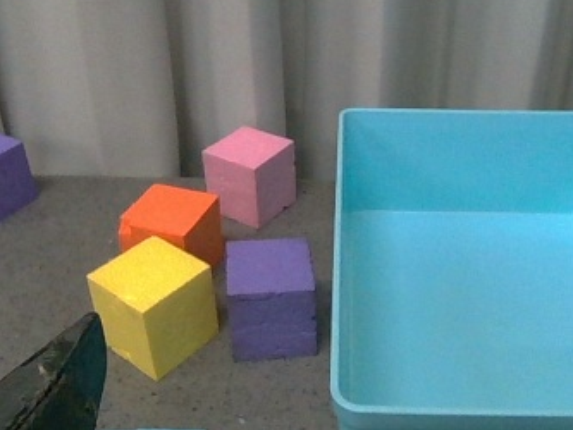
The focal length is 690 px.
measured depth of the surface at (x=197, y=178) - 736 millimetres
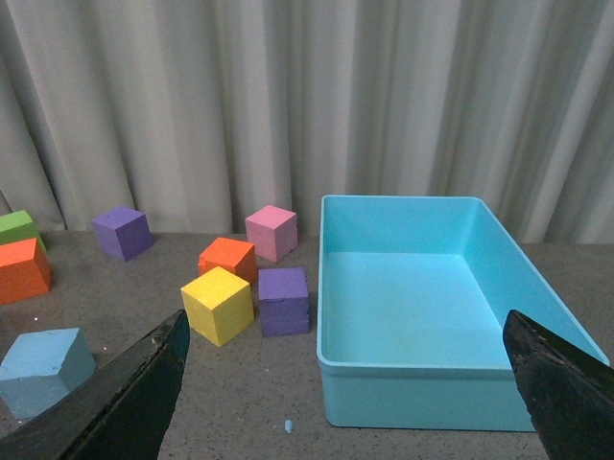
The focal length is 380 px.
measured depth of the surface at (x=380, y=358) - 438 millimetres
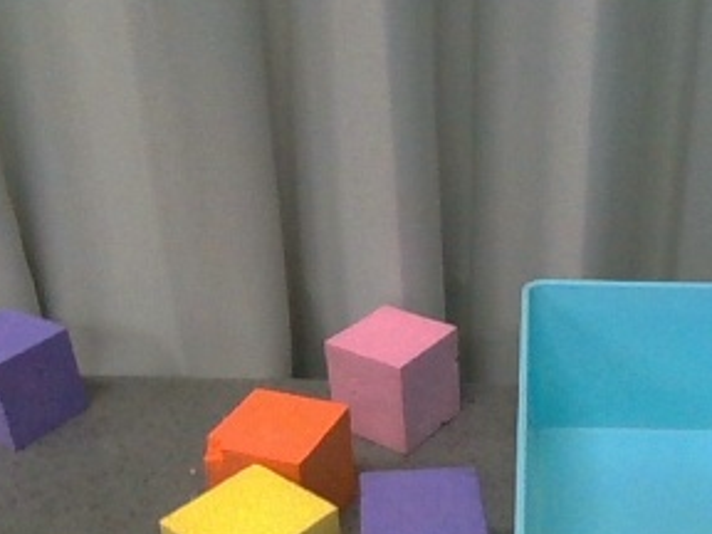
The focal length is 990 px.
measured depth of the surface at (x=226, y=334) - 697 millimetres
